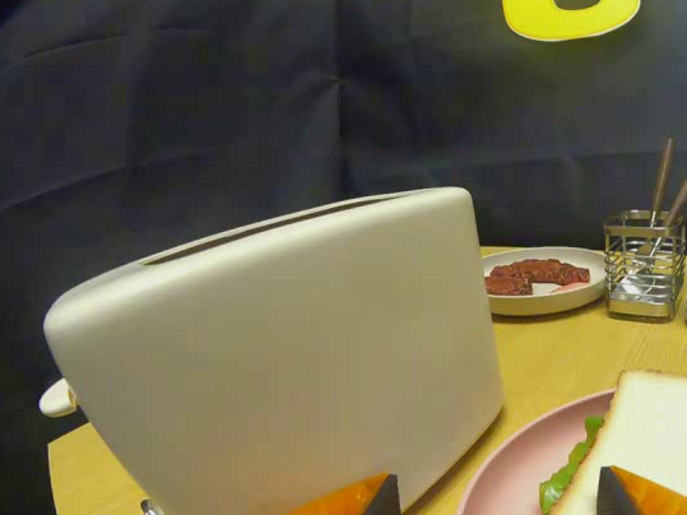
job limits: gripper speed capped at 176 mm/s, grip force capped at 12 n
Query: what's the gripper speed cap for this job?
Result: 176 mm/s
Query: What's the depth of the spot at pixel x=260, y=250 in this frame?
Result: 143 mm.
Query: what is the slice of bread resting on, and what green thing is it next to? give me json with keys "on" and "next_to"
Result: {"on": "pink plate", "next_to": "green leafy-looking piece"}
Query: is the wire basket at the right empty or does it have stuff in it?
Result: it has some thin utensil-like sticks standing in it.
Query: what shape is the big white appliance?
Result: it's a long box shape with rounded corners.
